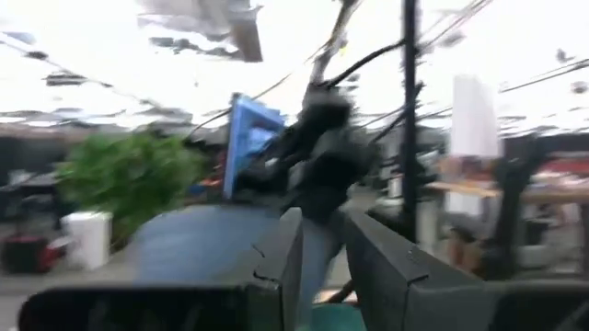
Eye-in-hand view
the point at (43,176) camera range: 3.91 meters
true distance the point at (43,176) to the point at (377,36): 4.71 meters
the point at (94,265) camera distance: 3.36 meters
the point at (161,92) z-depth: 4.32 meters
